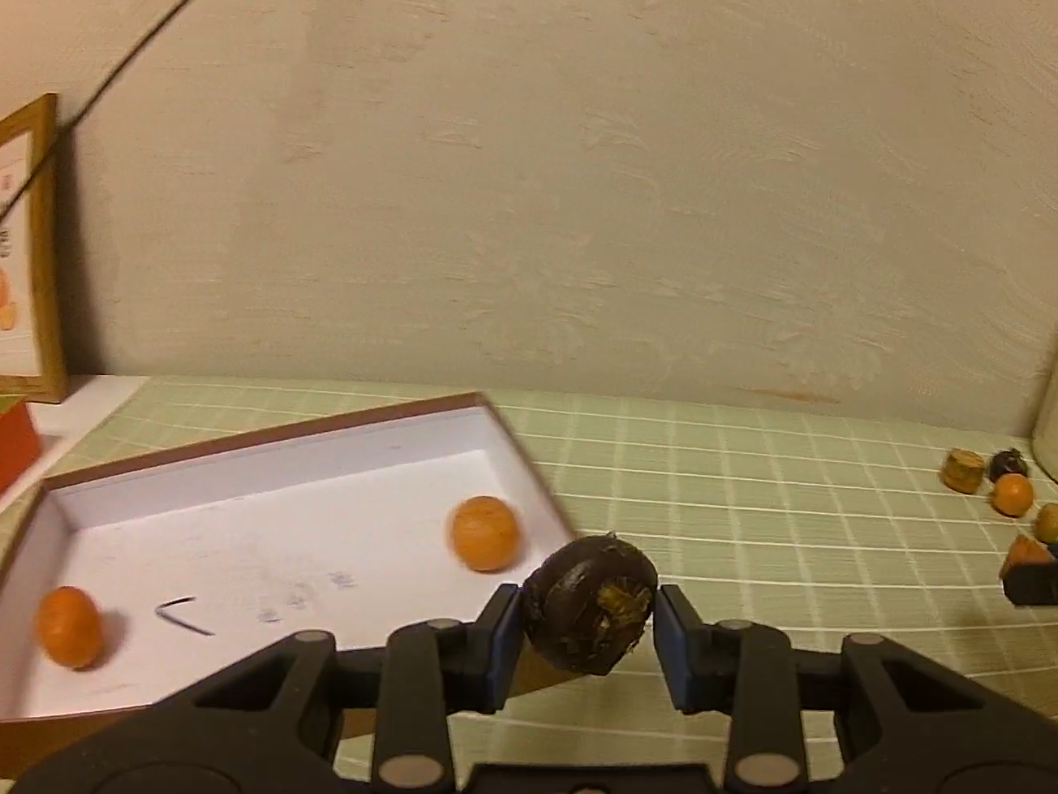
### Give me the depth of the dark brown round fruit at (591, 603).
about 13.5 centimetres

### Give me the depth of the shallow white-lined box at (282, 506).
about 34.7 centimetres

### The dark brown round fruit at (591, 603) less wide than 6.7 centimetres?
yep

### Find the distance between the shallow white-lined box at (282, 506) and the dark brown round fruit at (591, 603).
about 29.0 centimetres

